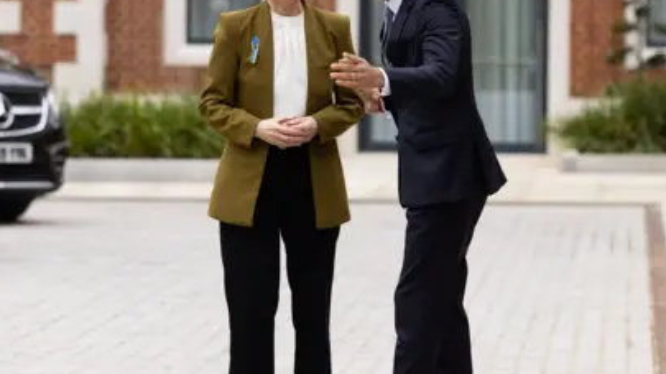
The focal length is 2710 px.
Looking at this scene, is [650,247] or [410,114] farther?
[650,247]

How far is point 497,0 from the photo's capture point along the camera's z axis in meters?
29.0

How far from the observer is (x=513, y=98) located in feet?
94.6

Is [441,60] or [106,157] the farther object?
[106,157]

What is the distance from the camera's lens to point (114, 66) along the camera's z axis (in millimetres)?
28745

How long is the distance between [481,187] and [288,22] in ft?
2.86

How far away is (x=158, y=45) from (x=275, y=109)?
20.3 m

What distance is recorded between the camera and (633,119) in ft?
87.3

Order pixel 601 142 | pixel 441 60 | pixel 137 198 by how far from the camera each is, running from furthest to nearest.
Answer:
pixel 601 142, pixel 137 198, pixel 441 60

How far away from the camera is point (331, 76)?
7.71 m

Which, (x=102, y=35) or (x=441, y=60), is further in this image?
(x=102, y=35)

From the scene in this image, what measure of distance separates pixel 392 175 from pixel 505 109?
3.65 meters

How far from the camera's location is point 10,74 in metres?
19.5

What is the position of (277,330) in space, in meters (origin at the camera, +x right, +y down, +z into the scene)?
(-0.26, 0.66, 12.49)

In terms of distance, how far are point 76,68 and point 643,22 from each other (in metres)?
5.94

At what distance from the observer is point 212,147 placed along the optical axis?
1000 inches

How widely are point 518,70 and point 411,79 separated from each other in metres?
21.2

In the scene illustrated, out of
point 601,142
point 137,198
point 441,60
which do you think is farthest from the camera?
point 601,142

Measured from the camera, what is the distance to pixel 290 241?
860 centimetres

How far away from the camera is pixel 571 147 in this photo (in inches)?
1059

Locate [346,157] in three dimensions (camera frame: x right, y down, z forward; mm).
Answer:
(138, -310, 28453)

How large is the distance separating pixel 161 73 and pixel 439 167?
68.3ft

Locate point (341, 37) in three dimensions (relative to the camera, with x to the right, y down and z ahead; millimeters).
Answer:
(26, -473, 8569)
